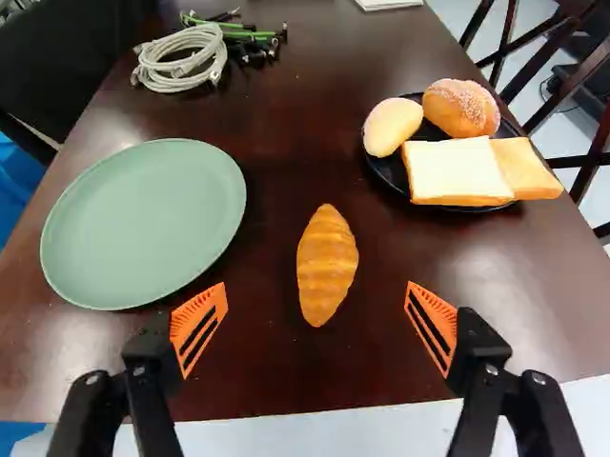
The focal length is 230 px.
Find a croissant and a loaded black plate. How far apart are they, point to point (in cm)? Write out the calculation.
Croissant: pixel (327, 266), depth ≈ 22.7 cm
Loaded black plate: pixel (385, 168), depth ≈ 33.1 cm
Offset in the image plane ≈ 15.8 cm
Depth offset = 33.1 - 22.7 = 10.4 cm
Straight-line distance = √(offset in the image plane² + depth offset²) = √(15.8² + 10.4²) = 18.9 cm
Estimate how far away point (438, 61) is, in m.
0.482
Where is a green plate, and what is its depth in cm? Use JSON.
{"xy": [143, 224], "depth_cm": 29.5}
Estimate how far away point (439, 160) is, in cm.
30.1
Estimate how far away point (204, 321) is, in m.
0.149
